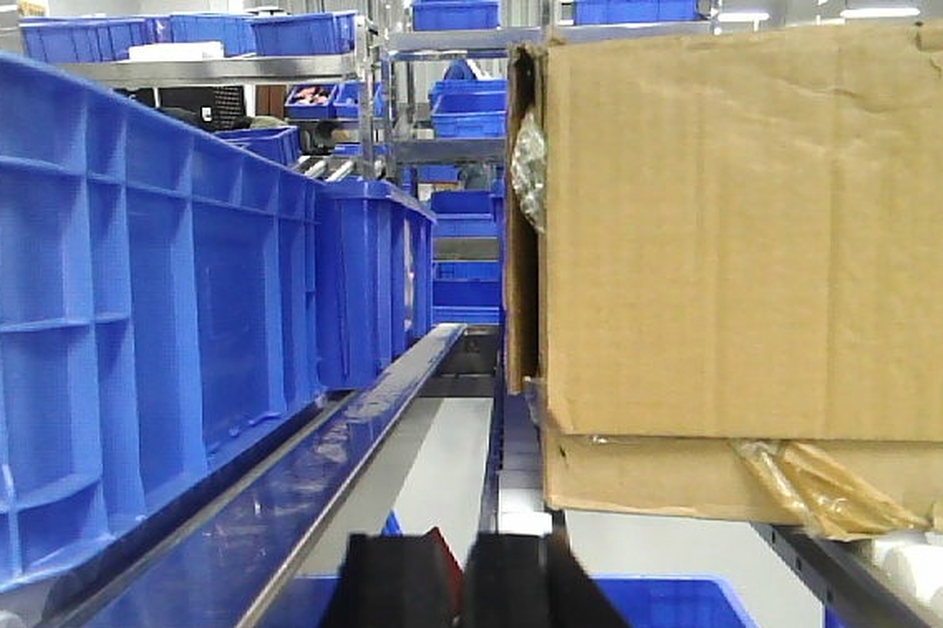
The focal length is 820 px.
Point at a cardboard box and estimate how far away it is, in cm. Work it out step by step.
Position in the image: (736, 232)
Edge pixels: (744, 33), (744, 519)
Apparent size = 519 - 33 = 486 px
Real size ~ 19.1 cm
Distance from the camera = focal length * real size / apparent size = 820 * 19.1 / 486 = 32.2 cm
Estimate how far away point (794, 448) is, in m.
0.33
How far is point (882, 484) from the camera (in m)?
0.32
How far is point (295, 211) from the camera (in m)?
0.55
